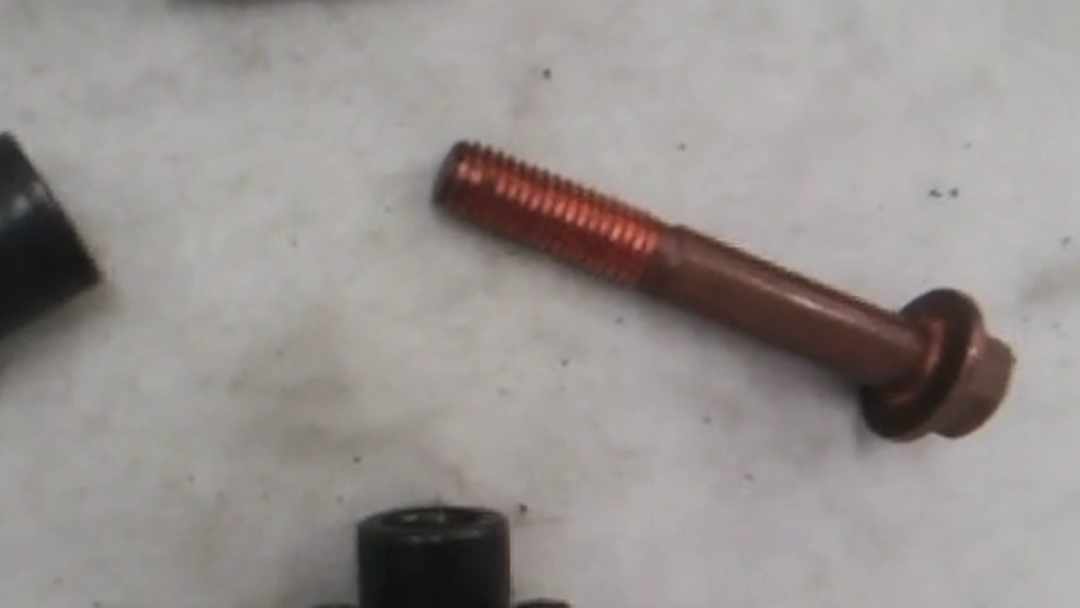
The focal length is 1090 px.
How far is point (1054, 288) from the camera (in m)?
0.15
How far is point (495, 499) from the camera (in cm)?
13.2
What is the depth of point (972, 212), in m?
0.14
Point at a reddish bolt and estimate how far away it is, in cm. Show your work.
Location: (929, 370)
Opposite edges: (510, 239), (1004, 389)
Apparent size = sqrt((1004 - 510)**2 + (389 - 239)**2) = 516 px
Real size ~ 6.2 cm
Distance = focal length * real size / apparent size = 1090 * 6.2 / 516 = 13.1 cm
